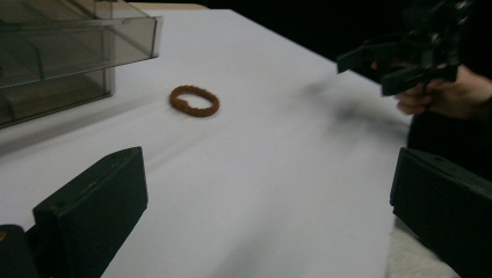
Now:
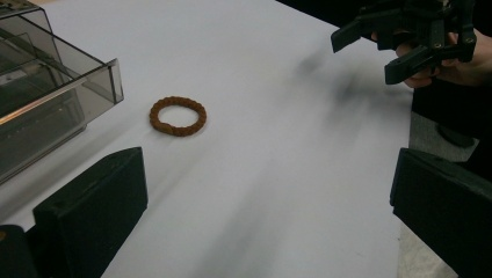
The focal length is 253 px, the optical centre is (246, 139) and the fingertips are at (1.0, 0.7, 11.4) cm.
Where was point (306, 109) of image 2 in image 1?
[308, 119]
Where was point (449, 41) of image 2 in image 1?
[437, 67]
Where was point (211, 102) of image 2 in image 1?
[225, 97]
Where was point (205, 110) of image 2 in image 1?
[219, 100]
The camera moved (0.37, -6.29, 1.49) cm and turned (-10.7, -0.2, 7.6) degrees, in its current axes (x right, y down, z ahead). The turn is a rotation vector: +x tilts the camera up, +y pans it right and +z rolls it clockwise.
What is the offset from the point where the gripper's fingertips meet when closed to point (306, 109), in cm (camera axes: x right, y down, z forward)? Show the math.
Same point in image 1: (308, 119)
Lens distortion: small
Corrected for the turn = (308, 119) rotated by (10.7, 0.2, -7.6) degrees = (305, 62)
Parallax in y = 62 - 109 = -47 px
Pixels from centre = 62 - 139 = -77 px
Depth = (focal length · move down - pixels from centre · move ahead) / parallax = (253 · (-6.29) - (-77) · 1.49) / (-47) = (-1591.37 - (-114.73)) / (-47) = -1476.64 / (-47) = 31.4 cm
Right of the camera = (x - centre x) · depth / focal length = (306 - 246) · 31.4 / 253 = 7.4 cm
Down from the camera = (y - centre y) · depth / focal length = (109 - 139) · 31.4 / 253 = -3.7 cm
From the fingertips = (right, down, depth) - fingertips = (7.4, -3.7, 31.4) - (1.0, 0.7, 11.4) = (6.4, -4.4, 20.0) cm
Would the fingertips close on that exact spot? no
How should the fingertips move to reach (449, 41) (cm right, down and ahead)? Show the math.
Same point in image 1: (437, 67)
Lens distortion: small
Corrected for the turn = (437, 67) rotated by (10.7, 0.2, -7.6) degrees = (439, -16)
Parallax in y = -16 - 41 = -57 px
Pixels from centre = -16 - 139 = -155 px
Depth = (focal length · move down - pixels from centre · move ahead) / parallax = (253 · (-6.29) - (-155) · 1.49) / (-57) = (-1591.37 - (-230.95)) / (-57) = -1360.42 / (-57) = 23.9 cm
Right of the camera ≈ 19.5 cm
Down from the camera ≈ -9.4 cm
From the fingertips = (right, down, depth) - fingertips = (19.5, -9.4, 23.9) - (1.0, 0.7, 11.4) = (18.5, -10.1, 12.5) cm
Would the fingertips close on that exact spot? no
